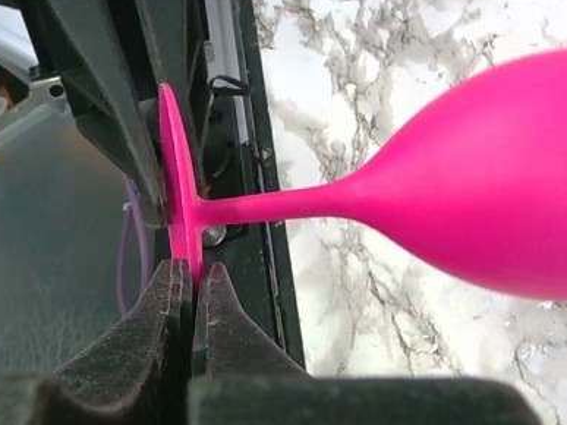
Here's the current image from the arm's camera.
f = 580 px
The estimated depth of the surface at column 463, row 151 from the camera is 0.124 metres.
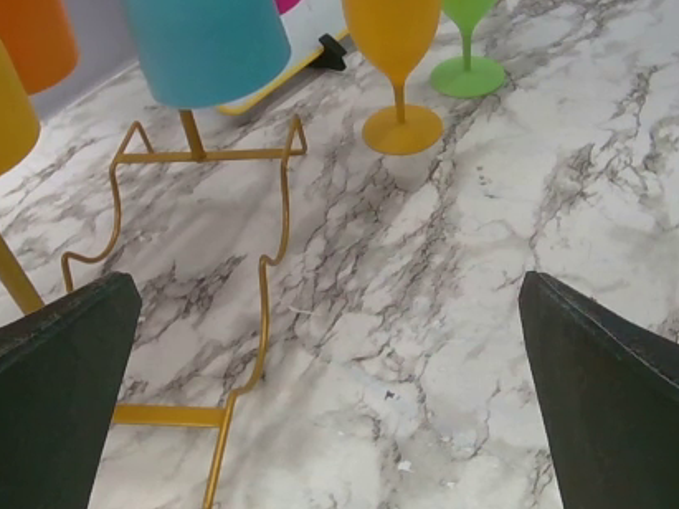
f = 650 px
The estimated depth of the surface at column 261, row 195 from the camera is 0.559 metres.
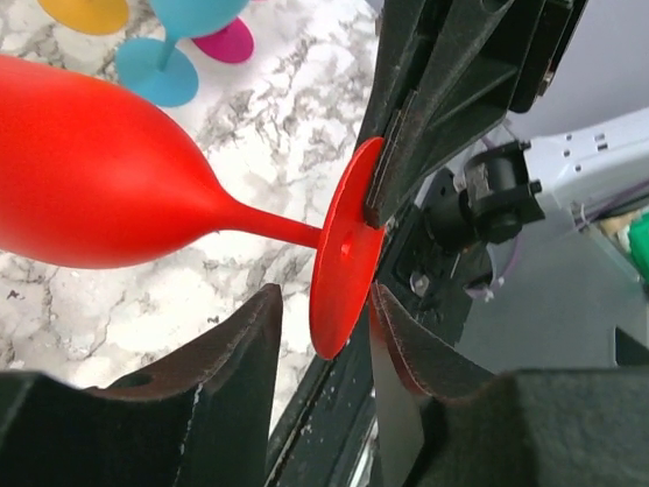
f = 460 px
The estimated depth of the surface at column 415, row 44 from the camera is 0.142 metres.
